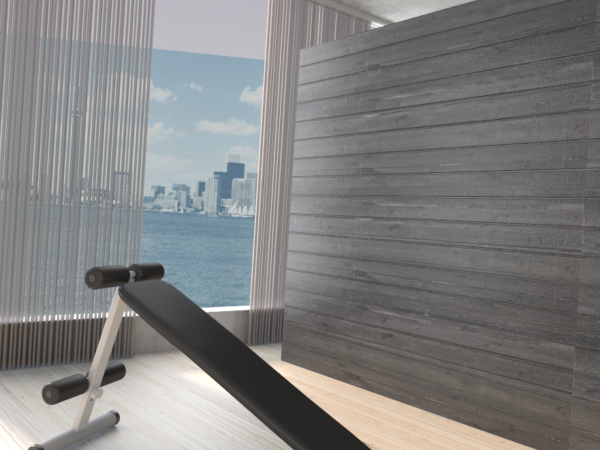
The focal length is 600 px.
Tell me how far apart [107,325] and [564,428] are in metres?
2.00

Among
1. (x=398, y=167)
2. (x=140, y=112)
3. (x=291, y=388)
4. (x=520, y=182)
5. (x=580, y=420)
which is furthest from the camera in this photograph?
(x=140, y=112)

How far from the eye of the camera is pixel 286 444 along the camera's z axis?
2.60m

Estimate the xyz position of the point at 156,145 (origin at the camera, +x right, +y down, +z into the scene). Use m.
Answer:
(-7.72, -4.30, 32.38)

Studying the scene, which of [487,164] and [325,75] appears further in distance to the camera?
[325,75]

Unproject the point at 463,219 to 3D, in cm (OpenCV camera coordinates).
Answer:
(83, -3, 310)

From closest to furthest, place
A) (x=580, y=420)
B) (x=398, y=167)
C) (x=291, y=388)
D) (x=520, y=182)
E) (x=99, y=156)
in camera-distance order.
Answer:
(x=291, y=388)
(x=580, y=420)
(x=520, y=182)
(x=398, y=167)
(x=99, y=156)

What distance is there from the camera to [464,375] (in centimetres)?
306

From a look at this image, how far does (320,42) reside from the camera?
4.87 m

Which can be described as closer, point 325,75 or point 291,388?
point 291,388

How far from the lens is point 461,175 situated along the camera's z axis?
3.12 meters

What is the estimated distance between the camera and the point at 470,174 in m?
3.08

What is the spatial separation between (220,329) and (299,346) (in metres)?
1.72

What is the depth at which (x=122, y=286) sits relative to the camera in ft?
7.29

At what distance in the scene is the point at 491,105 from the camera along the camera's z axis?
3.01 meters

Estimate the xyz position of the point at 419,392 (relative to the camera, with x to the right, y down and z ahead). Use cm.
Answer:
(64, 90, 326)

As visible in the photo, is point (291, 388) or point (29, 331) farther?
point (29, 331)

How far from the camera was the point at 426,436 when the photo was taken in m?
2.83

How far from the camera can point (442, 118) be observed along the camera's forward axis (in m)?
3.23

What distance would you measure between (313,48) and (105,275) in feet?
8.00

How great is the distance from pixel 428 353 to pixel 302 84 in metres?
1.98

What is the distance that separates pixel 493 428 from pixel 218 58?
32.1 meters

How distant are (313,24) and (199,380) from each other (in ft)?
9.54
